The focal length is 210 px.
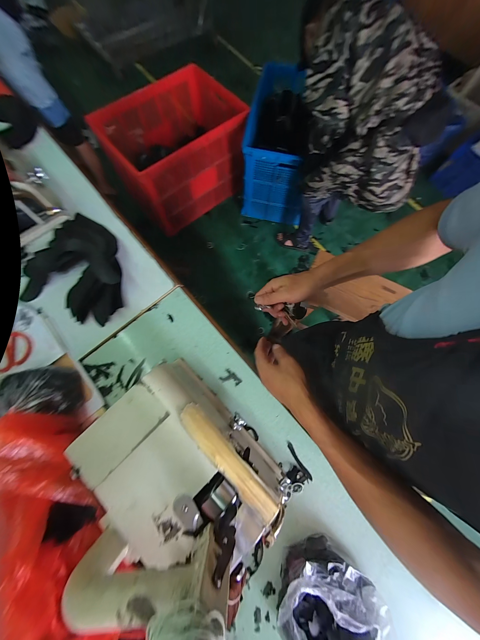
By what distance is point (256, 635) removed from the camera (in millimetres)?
429

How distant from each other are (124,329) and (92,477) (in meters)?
0.334

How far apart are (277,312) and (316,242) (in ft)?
4.612

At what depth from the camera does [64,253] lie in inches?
23.72

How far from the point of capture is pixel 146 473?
1.207ft

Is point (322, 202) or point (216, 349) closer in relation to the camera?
point (216, 349)

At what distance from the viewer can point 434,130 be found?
2.927 ft

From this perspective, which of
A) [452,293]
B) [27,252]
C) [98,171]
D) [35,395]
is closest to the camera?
[452,293]

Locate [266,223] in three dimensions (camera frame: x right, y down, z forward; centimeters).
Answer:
(21.3, -76.1, 163.8)

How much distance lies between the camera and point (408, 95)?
0.813 metres

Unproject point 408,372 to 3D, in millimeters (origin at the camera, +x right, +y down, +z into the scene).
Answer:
(163, 51, 201)

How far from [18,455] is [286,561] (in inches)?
22.07

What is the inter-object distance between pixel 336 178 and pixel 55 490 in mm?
1502

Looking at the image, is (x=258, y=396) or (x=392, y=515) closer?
(x=392, y=515)

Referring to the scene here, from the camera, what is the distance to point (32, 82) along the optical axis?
1.014 meters

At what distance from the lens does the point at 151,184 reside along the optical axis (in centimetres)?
120.1

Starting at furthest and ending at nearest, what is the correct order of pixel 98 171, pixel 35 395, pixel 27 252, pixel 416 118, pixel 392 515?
pixel 98 171
pixel 416 118
pixel 27 252
pixel 35 395
pixel 392 515

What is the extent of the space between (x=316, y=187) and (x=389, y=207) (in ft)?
1.303

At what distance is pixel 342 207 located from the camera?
1.662 meters

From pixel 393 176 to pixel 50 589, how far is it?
167.0 cm

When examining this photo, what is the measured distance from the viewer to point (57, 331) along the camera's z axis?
0.567 meters

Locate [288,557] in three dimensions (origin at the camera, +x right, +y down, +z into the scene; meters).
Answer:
(0.101, 0.499, 0.435)

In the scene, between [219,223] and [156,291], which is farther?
[219,223]
